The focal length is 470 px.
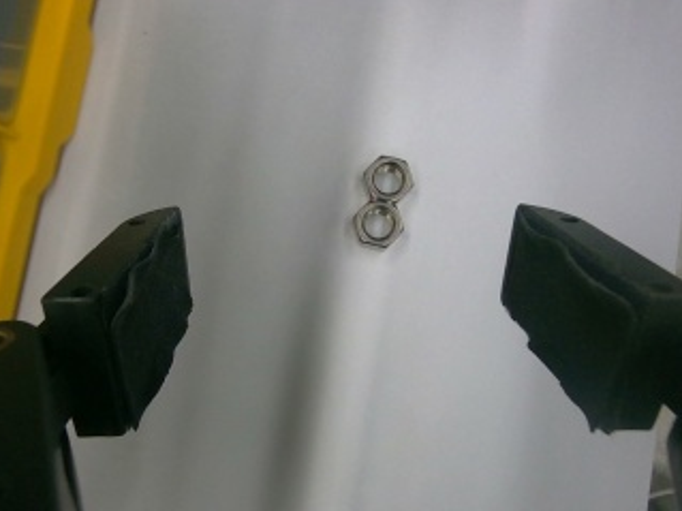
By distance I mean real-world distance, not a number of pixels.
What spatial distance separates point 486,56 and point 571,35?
4.3 cm

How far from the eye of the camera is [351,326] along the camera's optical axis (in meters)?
0.221

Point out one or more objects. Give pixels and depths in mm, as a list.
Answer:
- white table (505, 103): 230 mm

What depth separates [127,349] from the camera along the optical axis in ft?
0.251

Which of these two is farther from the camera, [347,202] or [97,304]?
[347,202]

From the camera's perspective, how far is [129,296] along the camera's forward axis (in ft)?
0.254

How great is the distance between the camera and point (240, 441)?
8.52 inches

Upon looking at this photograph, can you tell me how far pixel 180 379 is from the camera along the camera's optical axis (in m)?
0.218

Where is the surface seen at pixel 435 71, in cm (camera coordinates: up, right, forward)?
(9.1, 4.6, 23.1)

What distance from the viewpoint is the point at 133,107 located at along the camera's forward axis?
0.228 metres

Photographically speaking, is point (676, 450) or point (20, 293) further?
point (20, 293)

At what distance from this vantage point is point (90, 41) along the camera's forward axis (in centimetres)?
22.6

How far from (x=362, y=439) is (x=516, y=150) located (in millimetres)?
156

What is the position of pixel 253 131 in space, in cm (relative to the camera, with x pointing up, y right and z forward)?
(6.2, -4.4, 22.8)

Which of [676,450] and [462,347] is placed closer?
[676,450]

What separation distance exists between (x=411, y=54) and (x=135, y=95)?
140 mm

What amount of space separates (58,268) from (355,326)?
0.488 ft

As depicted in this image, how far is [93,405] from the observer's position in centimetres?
7.5
